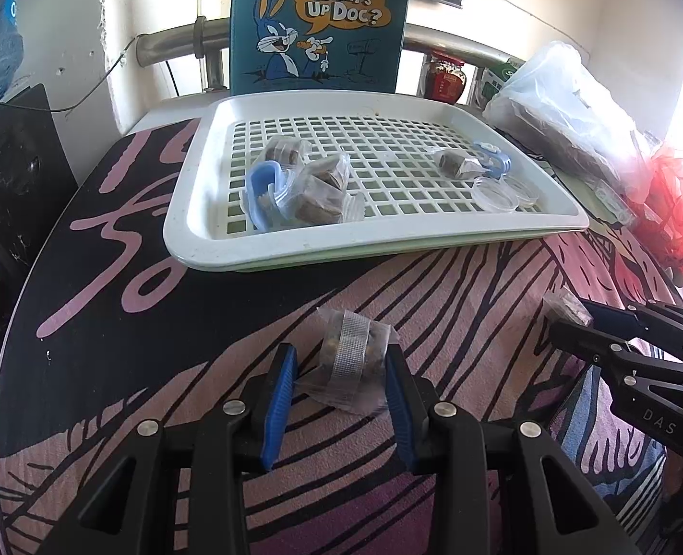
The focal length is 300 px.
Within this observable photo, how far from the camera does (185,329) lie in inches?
5.11

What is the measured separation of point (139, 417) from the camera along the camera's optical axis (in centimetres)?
9.8

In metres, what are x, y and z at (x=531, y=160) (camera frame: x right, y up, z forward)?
(0.199, 0.122, 0.245)

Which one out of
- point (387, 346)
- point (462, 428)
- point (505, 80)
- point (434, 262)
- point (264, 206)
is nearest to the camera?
point (462, 428)

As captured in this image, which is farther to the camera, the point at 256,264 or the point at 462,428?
the point at 256,264

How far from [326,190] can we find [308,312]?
6.7cm

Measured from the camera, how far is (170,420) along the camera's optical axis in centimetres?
10.1

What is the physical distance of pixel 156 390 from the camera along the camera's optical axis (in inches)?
4.25

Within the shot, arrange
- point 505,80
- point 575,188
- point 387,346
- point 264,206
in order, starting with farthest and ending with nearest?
1. point 505,80
2. point 575,188
3. point 264,206
4. point 387,346

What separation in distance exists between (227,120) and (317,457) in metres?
0.306

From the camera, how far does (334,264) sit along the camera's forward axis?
168 millimetres

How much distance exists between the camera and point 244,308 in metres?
0.143

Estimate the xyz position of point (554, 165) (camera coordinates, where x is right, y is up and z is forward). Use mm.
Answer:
(331, 172, 345)

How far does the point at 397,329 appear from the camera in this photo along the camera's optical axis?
14.5 centimetres

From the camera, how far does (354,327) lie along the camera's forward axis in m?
0.118

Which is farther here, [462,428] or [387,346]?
[387,346]

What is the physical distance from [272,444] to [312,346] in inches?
2.53

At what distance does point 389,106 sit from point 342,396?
32.8cm

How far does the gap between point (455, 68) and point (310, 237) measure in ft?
1.700

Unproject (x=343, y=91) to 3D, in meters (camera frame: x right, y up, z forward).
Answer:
(0.003, 0.215, 0.294)

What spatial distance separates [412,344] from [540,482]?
0.097 m

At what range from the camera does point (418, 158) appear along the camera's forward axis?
0.819ft
